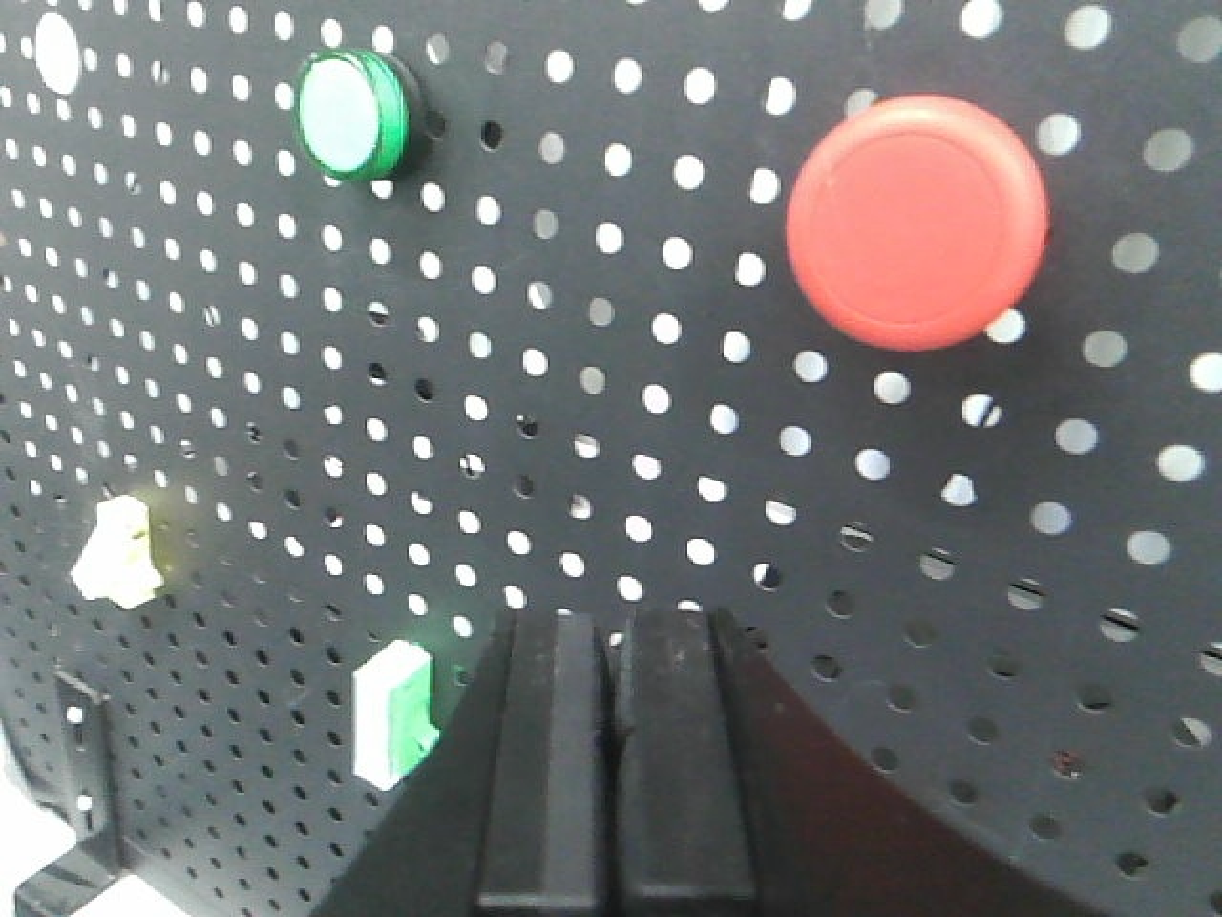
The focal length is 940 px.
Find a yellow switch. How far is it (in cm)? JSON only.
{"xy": [117, 572], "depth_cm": 31.9}
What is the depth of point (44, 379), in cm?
33.3
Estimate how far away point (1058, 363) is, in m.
0.17
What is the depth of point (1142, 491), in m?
0.17
